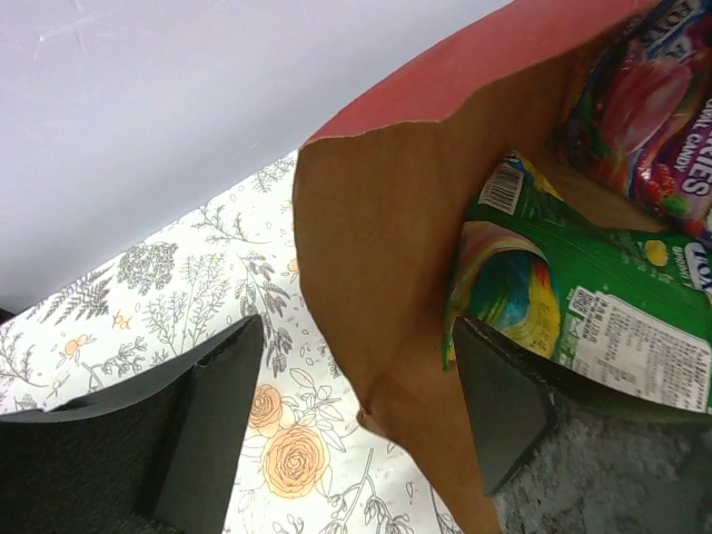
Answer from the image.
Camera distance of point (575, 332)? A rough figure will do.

199 mm

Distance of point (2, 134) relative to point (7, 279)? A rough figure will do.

158 mm

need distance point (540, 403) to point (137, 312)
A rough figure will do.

338 mm

